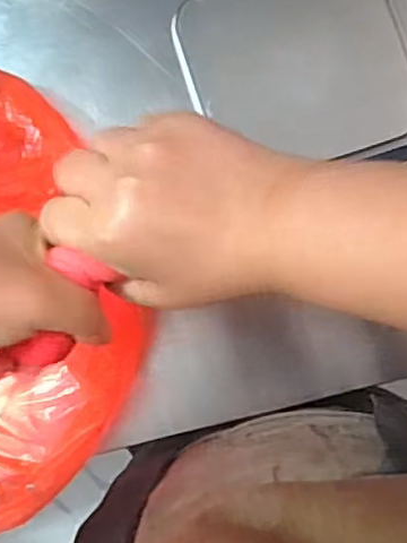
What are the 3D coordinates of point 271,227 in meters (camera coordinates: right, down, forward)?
(0.027, -0.018, 0.276)

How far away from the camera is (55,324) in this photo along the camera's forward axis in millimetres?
285

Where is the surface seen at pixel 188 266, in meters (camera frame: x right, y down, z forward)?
(-0.007, -0.003, 0.286)

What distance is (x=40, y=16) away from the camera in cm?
51.3

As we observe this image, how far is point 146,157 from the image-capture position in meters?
0.280

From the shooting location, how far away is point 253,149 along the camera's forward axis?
0.287 m

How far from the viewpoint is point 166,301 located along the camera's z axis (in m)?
0.308

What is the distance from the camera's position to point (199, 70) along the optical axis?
0.463m

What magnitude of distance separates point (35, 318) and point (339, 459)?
0.176m

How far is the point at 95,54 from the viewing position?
0.508 metres

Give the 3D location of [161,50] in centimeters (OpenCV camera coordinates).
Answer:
(-3.3, -16.7, 50.3)

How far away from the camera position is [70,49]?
1.670 feet

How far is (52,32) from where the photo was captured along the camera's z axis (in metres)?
0.511
